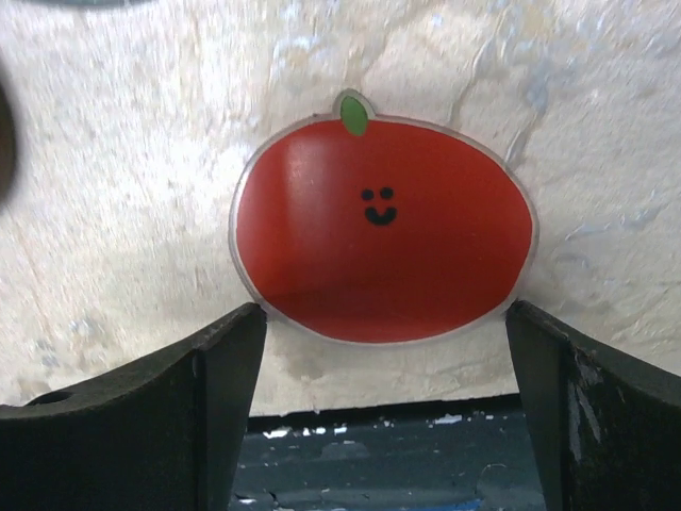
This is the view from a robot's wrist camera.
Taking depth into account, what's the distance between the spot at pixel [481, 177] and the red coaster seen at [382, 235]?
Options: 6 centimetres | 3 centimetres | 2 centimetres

3 centimetres

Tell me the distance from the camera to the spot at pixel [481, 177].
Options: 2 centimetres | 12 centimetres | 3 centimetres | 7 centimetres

12 centimetres

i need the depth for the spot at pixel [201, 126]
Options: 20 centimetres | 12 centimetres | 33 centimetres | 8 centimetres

12 centimetres

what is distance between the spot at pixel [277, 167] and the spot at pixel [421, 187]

4 centimetres

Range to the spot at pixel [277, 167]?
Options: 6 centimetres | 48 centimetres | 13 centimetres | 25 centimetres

13 centimetres

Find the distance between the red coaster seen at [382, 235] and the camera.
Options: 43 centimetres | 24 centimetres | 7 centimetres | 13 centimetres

13 centimetres

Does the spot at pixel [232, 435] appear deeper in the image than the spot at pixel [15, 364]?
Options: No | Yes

No

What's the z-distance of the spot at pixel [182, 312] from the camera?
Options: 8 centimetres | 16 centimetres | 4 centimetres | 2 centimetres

16 centimetres

